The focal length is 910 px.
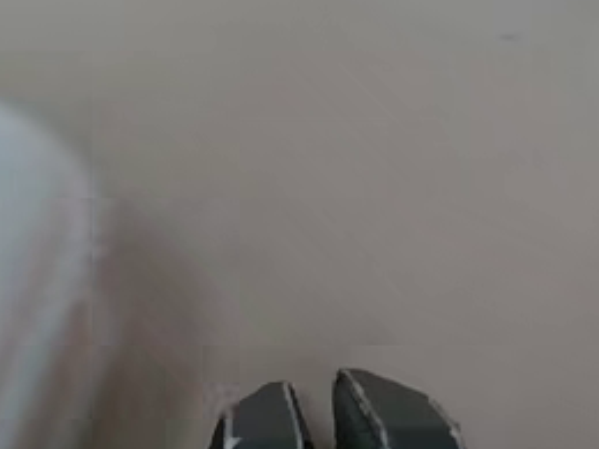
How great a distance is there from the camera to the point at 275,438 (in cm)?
7.7

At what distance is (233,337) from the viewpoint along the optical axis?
111mm

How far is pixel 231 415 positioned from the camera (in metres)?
0.081

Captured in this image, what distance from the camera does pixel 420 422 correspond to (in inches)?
3.09
